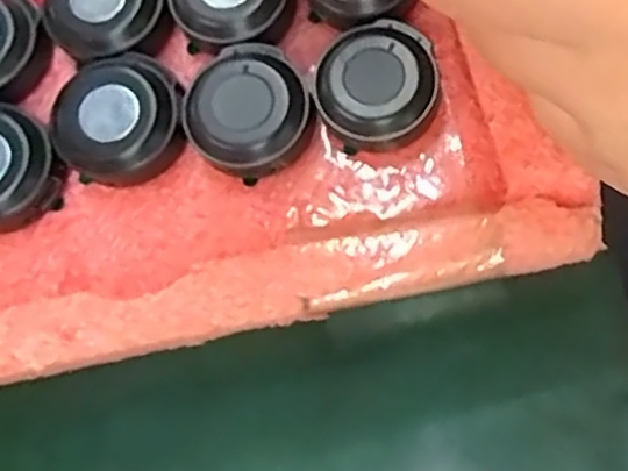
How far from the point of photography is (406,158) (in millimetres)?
194

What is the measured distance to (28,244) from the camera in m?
0.208

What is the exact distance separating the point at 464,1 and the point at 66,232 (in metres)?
0.118

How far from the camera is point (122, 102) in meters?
0.198

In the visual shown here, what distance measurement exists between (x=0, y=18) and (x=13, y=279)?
0.208ft

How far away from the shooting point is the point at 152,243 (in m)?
0.202

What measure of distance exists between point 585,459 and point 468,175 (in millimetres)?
74

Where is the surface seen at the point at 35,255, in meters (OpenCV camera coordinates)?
(-0.064, 0.004, 0.207)

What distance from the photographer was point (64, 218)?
20.8cm

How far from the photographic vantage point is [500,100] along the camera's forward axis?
7.06 inches

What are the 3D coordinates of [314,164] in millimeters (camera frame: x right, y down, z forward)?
(1, -18, 198)

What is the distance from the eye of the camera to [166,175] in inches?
8.04

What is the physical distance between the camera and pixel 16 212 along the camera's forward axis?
0.200 m

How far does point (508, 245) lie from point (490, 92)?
37 mm

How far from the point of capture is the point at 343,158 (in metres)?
0.197

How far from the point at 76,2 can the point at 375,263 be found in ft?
0.327

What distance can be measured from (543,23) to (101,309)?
0.367 ft

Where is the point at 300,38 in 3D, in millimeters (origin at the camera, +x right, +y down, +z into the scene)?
(-3, -51, 207)
